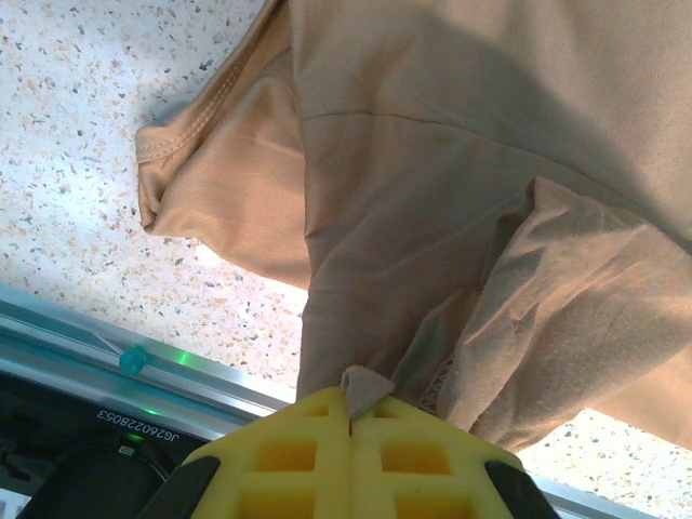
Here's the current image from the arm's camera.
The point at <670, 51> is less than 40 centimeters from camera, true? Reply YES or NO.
YES
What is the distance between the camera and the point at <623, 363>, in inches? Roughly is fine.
6 inches
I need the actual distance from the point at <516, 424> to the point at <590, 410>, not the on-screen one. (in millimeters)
113 millimeters
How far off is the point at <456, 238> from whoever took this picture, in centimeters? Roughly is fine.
16 centimeters
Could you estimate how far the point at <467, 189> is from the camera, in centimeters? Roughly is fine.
17 centimeters
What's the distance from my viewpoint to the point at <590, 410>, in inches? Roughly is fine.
9 inches
